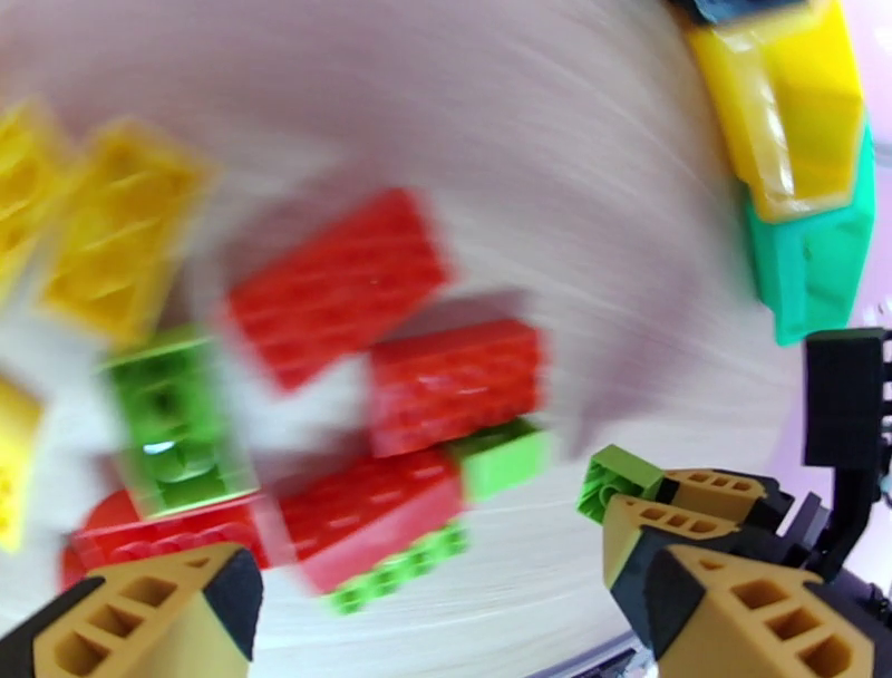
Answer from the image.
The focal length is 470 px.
- Would the gripper have to move left or right to meet the green brick near (500, 457)?
[1] right [2] left
- 1
- alignment move for the red lego near (341, 288)?
[1] 1.2 inches left, 1.7 inches up [2] 1.2 inches right, 1.7 inches down [3] 1.2 inches left, 1.7 inches down [4] 1.2 inches right, 1.7 inches up
- 1
- The green brick near (500, 457) — how far ahead of the fingertips along the approach axis?
[1] 2.5 inches [2] 1.2 inches
- 1
- Along the approach axis only, how far from the fingertips to the red lego near (341, 288)?
[1] 1.1 inches [2] 2.2 inches
- 2
